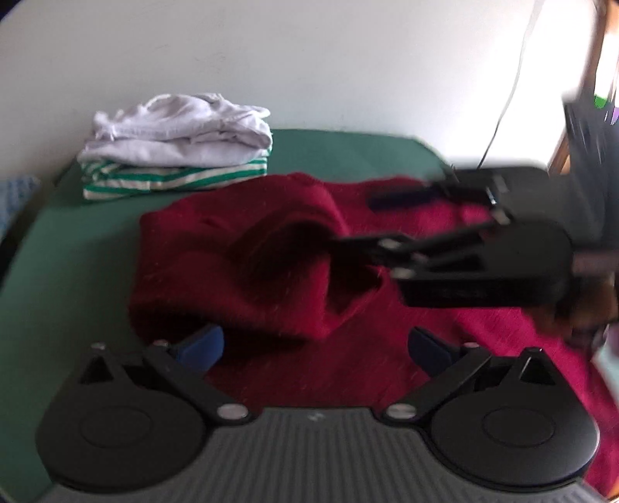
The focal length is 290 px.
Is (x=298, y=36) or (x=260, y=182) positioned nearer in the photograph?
(x=260, y=182)

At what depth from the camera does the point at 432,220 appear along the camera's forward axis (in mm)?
384

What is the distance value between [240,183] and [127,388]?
0.987ft

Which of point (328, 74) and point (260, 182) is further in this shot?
point (328, 74)

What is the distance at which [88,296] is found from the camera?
0.198m

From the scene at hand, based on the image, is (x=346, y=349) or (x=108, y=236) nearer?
(x=346, y=349)

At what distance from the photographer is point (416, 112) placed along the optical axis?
2.236 ft

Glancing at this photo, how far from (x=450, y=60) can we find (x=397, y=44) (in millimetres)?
187

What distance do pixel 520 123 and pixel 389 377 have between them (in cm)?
114.1

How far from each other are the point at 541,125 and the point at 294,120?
1100mm

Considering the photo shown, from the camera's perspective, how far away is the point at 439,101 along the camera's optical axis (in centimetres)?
67.6

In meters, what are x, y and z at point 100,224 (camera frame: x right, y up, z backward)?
(-0.252, 0.039, -0.265)

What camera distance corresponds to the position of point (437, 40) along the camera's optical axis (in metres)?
0.534

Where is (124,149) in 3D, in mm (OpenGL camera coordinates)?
(-244, 139, -286)

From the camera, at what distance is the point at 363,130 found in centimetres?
67.3

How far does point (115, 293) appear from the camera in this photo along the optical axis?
0.686 feet

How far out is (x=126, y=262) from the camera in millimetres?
237
